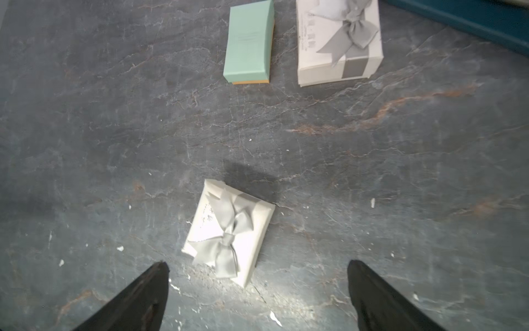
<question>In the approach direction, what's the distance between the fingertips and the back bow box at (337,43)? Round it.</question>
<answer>5 in</answer>
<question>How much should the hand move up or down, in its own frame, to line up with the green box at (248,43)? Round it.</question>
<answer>Up: 4 in</answer>
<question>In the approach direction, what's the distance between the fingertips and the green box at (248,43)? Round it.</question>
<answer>7 in</answer>
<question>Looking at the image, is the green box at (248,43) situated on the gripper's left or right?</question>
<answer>Left</answer>
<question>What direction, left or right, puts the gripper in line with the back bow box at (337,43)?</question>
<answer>Right</answer>
